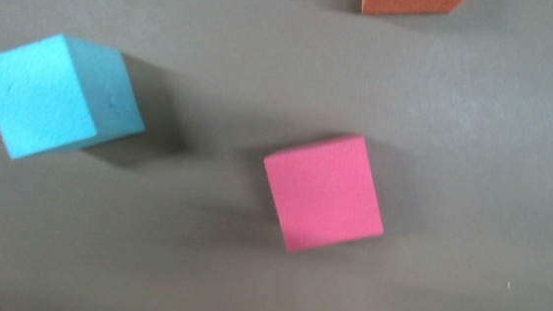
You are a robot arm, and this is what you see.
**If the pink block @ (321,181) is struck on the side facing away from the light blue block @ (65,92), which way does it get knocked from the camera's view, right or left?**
left

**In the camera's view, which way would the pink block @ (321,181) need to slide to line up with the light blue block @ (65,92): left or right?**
left

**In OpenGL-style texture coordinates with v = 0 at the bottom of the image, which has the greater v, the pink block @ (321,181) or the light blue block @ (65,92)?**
the light blue block

